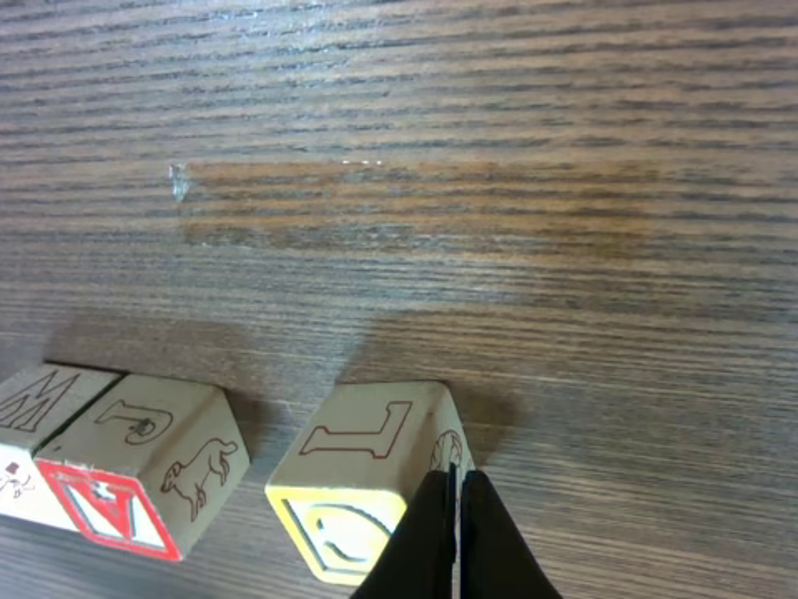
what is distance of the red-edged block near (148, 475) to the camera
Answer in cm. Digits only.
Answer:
11.3
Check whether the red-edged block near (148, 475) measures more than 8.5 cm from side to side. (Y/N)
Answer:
N
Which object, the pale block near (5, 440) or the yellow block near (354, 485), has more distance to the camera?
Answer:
pale block
